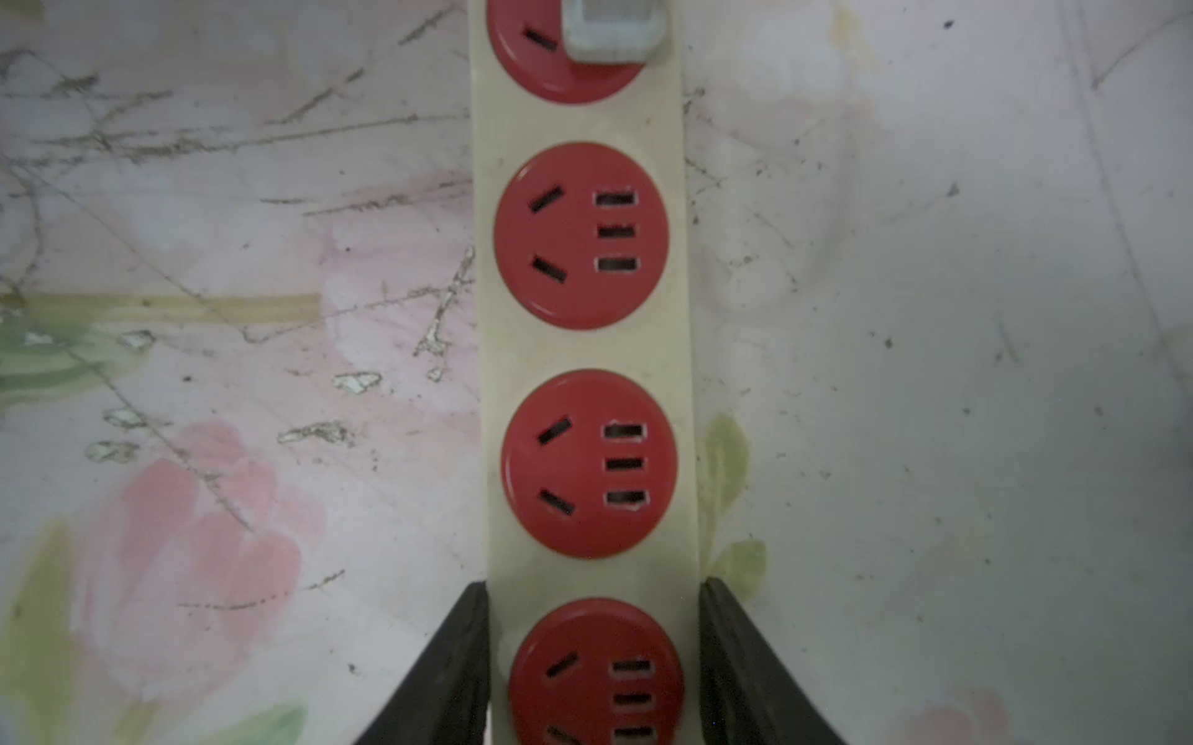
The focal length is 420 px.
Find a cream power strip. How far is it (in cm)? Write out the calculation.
Location: (585, 349)
Endpoints: (480, 375), (691, 369)
Size in the image = sqrt((691 - 480)**2 + (375 - 369)**2) = 211 px
Physical size ~ 4.5 cm
Distance from the camera = focal length * physical size / size in the image = 420 * 4.5 / 211 = 9.0 cm
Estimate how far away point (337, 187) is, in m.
0.118
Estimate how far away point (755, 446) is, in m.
0.118
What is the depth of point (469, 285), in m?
0.118
